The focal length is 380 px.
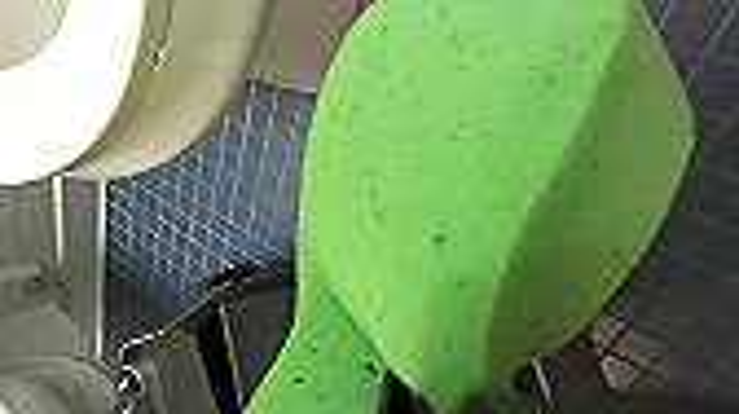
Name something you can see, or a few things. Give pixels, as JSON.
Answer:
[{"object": "bright green sponge", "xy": [486, 191]}]

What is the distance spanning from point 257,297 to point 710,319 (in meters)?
0.567

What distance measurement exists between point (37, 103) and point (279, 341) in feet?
1.189

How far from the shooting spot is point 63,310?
41.45 inches

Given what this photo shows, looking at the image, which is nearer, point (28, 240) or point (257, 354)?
point (257, 354)

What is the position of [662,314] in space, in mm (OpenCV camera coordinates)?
(389, 134, 490)

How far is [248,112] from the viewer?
70.9cm

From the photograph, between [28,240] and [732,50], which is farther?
[28,240]

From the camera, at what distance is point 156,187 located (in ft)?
2.968

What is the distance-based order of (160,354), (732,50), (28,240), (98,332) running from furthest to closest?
1. (98,332)
2. (28,240)
3. (160,354)
4. (732,50)

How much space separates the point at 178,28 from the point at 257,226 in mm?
621

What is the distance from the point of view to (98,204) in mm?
1029

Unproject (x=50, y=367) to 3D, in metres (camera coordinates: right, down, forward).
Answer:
(-0.677, 0.345, 0.836)

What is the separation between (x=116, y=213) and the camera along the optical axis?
1.015m

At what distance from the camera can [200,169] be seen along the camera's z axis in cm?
81.5

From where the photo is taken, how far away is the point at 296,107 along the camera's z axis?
0.656 meters

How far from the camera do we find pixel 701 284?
46.1 cm

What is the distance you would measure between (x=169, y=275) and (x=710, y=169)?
1.058 metres
